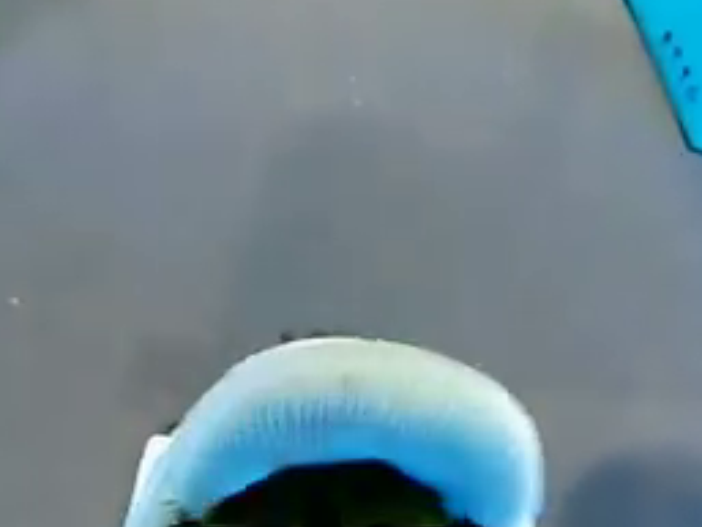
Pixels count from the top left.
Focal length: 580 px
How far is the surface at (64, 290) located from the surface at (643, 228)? 0.231 m
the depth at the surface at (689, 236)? 0.232 m
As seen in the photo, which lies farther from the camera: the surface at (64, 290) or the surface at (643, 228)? the surface at (643, 228)
